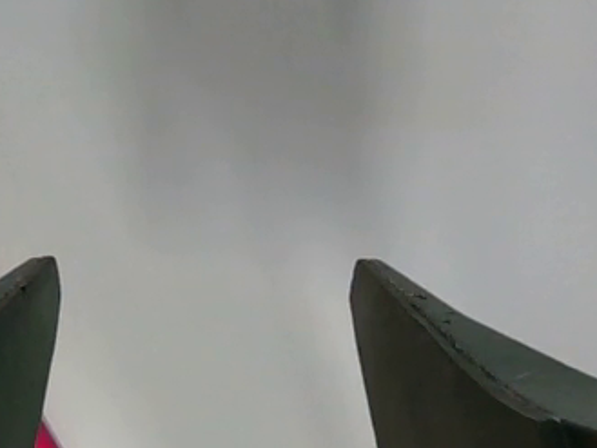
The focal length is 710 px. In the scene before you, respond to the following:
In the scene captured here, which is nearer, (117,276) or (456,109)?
(456,109)

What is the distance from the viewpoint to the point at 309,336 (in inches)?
8.59

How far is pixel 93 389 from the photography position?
0.769ft

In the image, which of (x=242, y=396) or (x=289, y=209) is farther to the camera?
(x=242, y=396)

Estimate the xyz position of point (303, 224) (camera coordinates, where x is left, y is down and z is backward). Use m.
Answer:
(-0.001, 0.000, -0.202)

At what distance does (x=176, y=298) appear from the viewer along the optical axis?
8.50 inches

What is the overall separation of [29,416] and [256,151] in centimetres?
9.5

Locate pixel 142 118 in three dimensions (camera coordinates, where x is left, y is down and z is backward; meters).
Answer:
(0.043, -0.029, -0.191)

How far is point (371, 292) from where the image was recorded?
0.455 ft

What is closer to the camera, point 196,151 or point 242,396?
point 196,151

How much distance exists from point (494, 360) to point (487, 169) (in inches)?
4.10

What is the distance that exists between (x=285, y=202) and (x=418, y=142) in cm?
3.9

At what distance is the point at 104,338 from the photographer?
22.5cm

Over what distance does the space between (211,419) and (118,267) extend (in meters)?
0.062

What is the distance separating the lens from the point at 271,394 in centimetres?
22.9

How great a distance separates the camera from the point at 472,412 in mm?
87

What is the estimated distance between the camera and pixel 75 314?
8.73 inches

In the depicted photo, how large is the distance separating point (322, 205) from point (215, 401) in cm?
7.9

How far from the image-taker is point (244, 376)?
8.93 inches

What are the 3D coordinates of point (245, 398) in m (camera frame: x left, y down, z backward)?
(0.017, 0.056, -0.231)

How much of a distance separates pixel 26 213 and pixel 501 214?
0.136m
